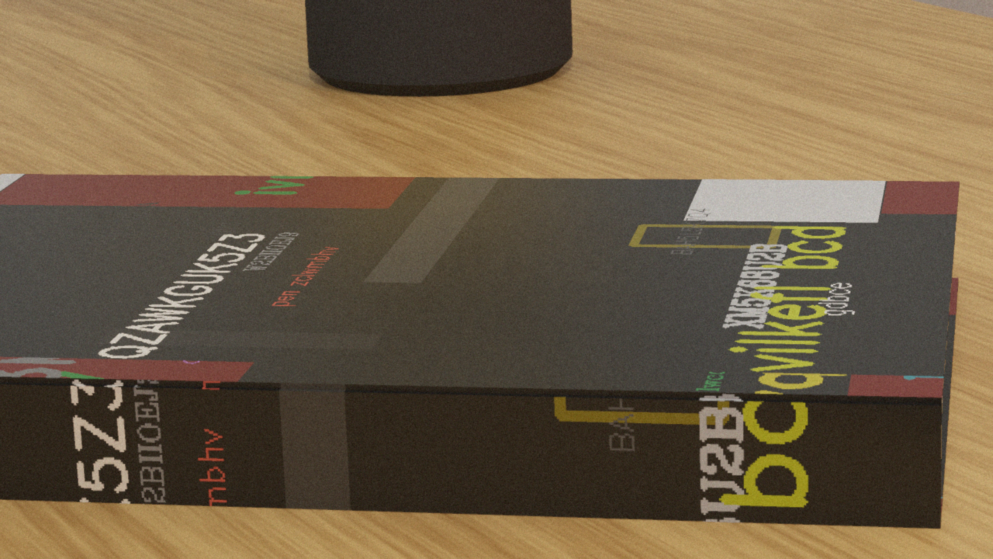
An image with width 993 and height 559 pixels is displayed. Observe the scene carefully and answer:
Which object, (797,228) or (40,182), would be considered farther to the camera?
(40,182)

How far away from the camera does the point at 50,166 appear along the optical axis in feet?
2.206

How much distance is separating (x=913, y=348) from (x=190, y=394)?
115 millimetres

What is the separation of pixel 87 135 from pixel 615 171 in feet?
0.483

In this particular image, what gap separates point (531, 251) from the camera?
50.0 cm

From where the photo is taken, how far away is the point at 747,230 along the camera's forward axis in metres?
0.509

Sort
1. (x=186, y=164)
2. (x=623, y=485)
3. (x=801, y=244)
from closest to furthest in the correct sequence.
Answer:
1. (x=623, y=485)
2. (x=801, y=244)
3. (x=186, y=164)

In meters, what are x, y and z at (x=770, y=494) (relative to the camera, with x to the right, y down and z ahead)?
(0.042, 0.033, 0.419)

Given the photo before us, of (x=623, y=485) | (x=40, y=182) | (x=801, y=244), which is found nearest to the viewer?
(x=623, y=485)

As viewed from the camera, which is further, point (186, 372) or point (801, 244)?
point (801, 244)

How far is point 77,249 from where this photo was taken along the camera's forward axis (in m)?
0.513

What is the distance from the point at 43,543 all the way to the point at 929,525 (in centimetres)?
13.7

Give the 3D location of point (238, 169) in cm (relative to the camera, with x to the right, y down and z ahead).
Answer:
(-6.3, -2.7, 66.2)

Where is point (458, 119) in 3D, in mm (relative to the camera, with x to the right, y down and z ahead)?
(-10, -41, 707)

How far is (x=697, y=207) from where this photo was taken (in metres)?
0.527

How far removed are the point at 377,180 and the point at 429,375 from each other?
13.2cm

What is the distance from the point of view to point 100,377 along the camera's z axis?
0.436 m

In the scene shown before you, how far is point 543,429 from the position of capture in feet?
1.388

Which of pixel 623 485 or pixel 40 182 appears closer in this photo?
pixel 623 485

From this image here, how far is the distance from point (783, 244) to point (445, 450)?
0.326 ft

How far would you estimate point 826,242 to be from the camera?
49.9 cm

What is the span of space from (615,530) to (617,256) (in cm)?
8.6

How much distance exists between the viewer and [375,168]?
2.159 feet
